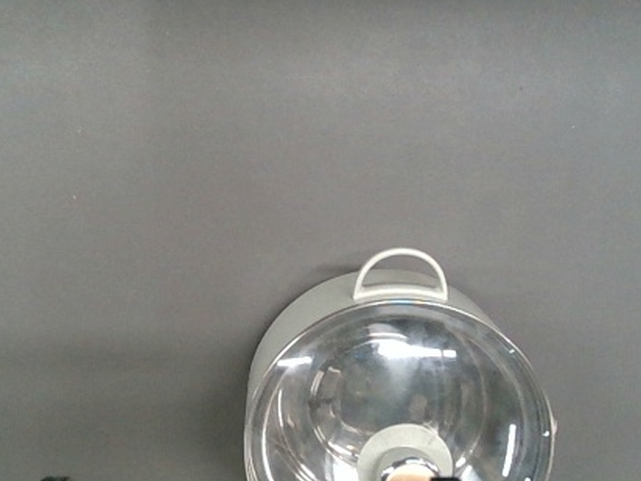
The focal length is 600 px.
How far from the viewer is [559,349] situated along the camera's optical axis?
0.597 meters

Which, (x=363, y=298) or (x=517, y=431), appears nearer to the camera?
(x=363, y=298)

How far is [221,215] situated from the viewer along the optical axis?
0.562 m

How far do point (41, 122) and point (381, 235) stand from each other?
0.331 m

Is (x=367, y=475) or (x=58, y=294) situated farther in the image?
(x=58, y=294)

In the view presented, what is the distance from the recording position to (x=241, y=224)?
0.564 meters

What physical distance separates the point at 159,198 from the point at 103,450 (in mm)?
261

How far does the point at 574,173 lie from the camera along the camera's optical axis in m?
0.578

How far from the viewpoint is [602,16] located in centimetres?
56.5

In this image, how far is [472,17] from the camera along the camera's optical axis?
558 mm

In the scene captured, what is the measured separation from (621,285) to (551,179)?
12.5 centimetres

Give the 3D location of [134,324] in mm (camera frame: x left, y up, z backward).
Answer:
(180, -81, -567)

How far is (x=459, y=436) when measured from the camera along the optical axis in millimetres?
540

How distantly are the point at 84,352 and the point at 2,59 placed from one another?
0.280 m

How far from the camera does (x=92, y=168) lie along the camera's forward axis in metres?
0.549

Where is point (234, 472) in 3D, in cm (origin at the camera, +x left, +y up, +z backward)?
(8.8, -23.5, -59.0)

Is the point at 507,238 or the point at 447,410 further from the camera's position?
the point at 507,238
